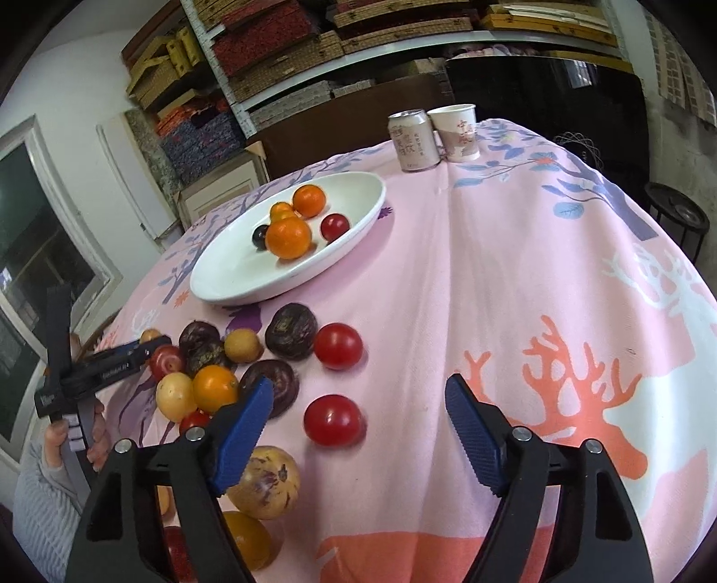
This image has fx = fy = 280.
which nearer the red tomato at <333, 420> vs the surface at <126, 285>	The red tomato at <333, 420>.
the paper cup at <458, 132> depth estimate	31.5 centimetres.
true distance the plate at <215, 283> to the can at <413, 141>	32.2 centimetres.
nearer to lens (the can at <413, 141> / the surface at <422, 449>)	The surface at <422, 449>.
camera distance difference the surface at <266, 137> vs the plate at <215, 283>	74.0 centimetres.
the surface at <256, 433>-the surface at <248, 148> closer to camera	The surface at <256, 433>.
